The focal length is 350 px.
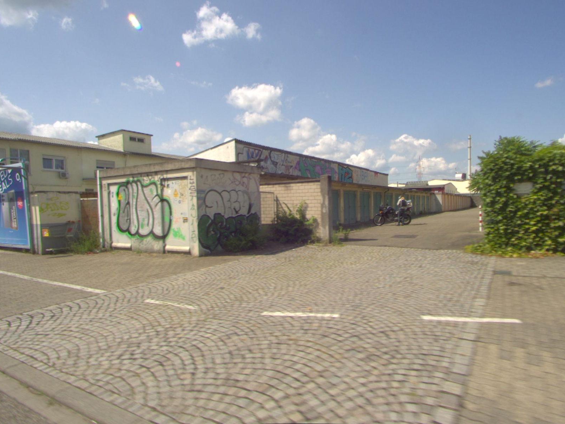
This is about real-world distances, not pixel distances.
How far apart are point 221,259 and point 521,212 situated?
26.0 feet

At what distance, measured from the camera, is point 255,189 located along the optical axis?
1212 cm

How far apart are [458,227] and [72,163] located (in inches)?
1372

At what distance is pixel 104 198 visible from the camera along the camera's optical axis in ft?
40.3

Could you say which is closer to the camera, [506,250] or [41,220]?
[506,250]

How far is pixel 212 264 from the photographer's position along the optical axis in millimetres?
8825

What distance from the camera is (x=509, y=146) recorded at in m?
23.8

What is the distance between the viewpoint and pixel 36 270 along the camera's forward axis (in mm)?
8796

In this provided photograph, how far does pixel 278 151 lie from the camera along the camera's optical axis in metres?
23.5

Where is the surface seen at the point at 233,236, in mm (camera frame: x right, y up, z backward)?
(-1516, -752, -10861)

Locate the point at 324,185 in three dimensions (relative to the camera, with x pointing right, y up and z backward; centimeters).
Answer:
(147, 89, -1206)

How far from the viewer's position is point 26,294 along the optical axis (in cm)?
652

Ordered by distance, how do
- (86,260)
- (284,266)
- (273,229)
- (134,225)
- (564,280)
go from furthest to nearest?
(273,229), (134,225), (86,260), (284,266), (564,280)

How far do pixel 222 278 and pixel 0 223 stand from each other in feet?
37.7

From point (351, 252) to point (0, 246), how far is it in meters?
13.6

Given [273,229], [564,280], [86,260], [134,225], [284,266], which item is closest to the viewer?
[564,280]

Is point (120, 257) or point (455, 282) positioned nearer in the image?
point (455, 282)

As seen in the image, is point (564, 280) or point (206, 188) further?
point (206, 188)

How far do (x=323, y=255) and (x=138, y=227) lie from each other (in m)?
6.02

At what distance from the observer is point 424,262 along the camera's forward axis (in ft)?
26.8

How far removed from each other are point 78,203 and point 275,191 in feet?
23.7

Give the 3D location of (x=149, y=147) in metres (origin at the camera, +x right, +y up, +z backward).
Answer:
(-15.63, 7.27, -41.94)

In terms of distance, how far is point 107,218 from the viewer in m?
12.2
